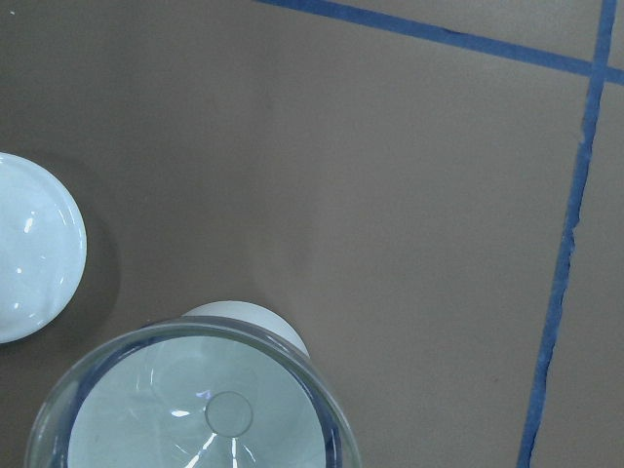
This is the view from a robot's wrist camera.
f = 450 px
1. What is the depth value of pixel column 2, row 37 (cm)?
Its depth is about 26.6 centimetres.
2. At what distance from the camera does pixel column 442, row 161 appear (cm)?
Around 27.6 centimetres.
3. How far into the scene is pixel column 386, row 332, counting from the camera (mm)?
Maybe 273 millimetres.
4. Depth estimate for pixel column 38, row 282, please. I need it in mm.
Maybe 256 millimetres.
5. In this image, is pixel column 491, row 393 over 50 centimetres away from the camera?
No
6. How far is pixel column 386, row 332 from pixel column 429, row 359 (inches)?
They're about 1.2 inches apart.
